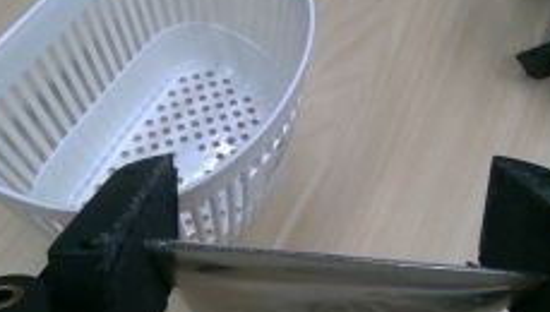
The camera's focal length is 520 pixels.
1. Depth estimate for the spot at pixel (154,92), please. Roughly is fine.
12 inches
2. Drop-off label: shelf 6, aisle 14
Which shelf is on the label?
Shelf 6
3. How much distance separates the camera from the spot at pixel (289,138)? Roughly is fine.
9 inches
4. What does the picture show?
A black gripper holds a shiny silvery item near an empty white plastic basket on a light wood-grain surface.
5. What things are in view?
White basket, silvery item, black gripper fingers, wood-grain surface
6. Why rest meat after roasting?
Resting lets the juices settle back through the meat so it stays moist when cut.
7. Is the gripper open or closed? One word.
Open
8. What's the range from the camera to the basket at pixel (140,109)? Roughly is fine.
12 inches
